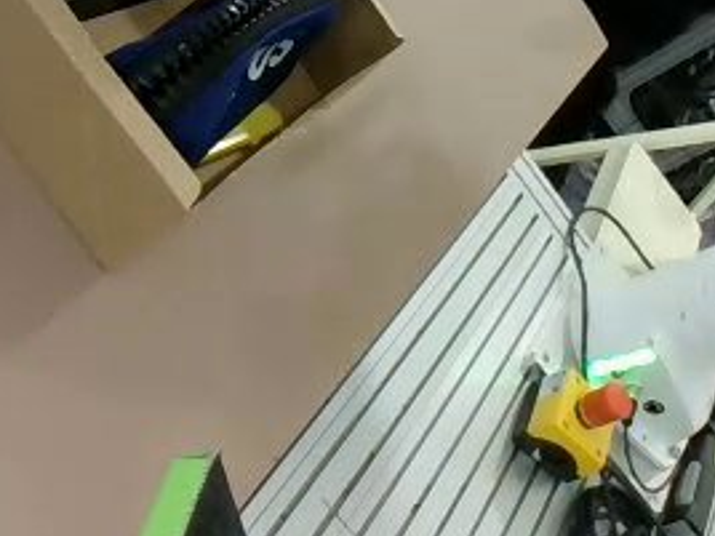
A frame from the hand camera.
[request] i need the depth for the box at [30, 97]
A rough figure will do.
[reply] Roughly 466mm
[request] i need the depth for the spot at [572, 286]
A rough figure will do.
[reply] Roughly 1038mm
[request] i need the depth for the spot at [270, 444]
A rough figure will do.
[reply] Roughly 546mm
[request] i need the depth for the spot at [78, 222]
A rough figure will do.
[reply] Roughly 501mm
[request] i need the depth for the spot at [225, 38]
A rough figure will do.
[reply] Roughly 481mm
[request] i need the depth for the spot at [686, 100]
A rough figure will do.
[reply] Roughly 2654mm
